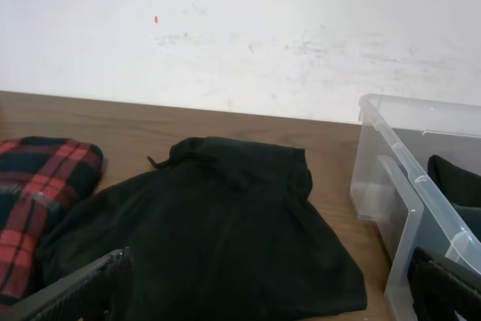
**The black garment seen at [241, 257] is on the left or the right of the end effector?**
left

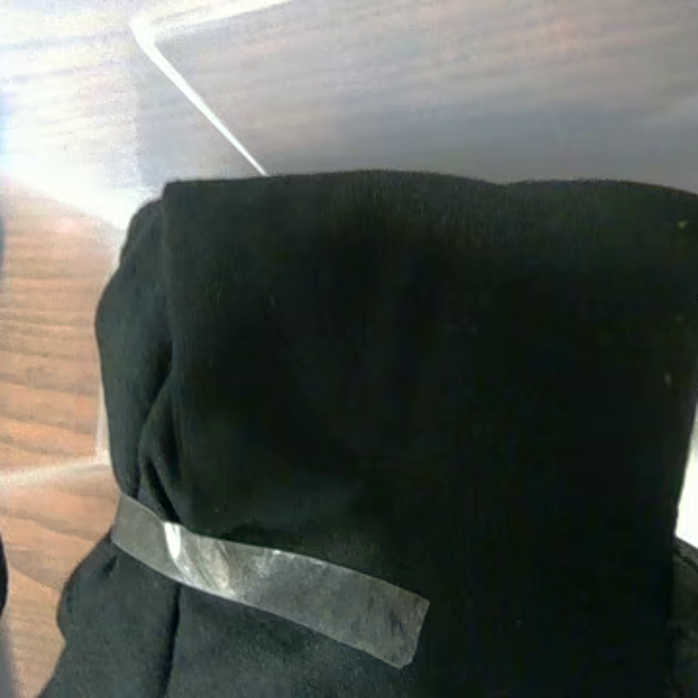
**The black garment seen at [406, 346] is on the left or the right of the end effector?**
right

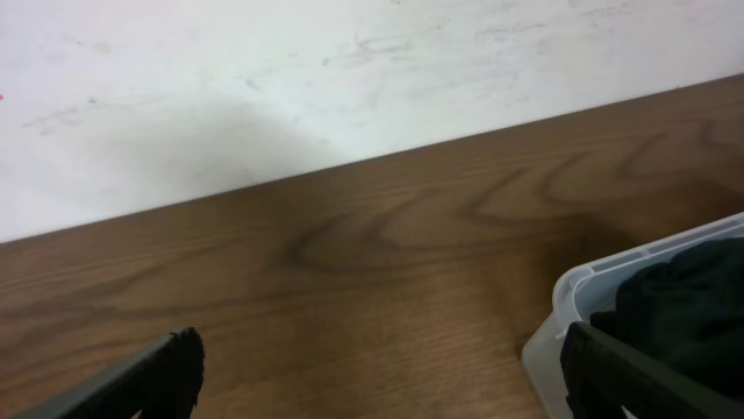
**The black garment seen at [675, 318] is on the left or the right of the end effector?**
right

